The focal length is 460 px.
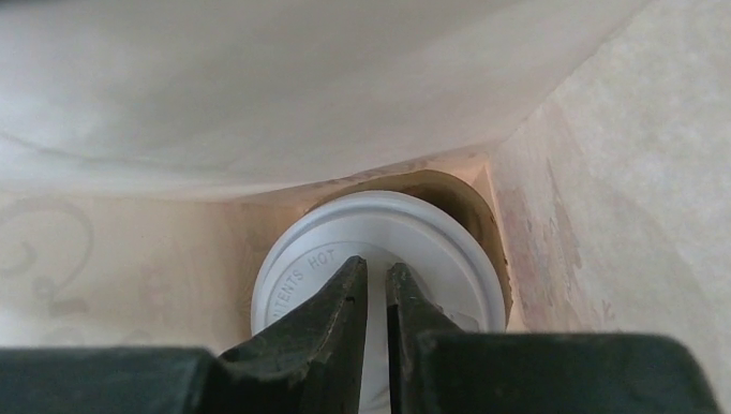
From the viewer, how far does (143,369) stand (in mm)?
34

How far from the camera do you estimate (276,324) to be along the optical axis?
0.302 feet

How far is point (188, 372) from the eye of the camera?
3.6 centimetres

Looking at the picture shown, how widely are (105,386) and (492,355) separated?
1.09 inches

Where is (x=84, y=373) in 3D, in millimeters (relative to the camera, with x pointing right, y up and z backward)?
(-20, -12, -34)

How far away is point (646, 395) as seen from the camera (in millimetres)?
30

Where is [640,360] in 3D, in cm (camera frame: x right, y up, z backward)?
(2.0, -1.1, -3.2)

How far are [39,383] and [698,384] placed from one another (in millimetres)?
47

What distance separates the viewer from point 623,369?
3.2 centimetres

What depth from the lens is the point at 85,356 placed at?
35mm

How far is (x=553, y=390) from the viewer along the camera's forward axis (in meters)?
0.031

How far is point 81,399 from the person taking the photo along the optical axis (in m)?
0.033

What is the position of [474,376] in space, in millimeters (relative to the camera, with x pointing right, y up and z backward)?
(8, -12, -32)

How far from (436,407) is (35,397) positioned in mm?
28

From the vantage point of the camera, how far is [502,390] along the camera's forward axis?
31mm
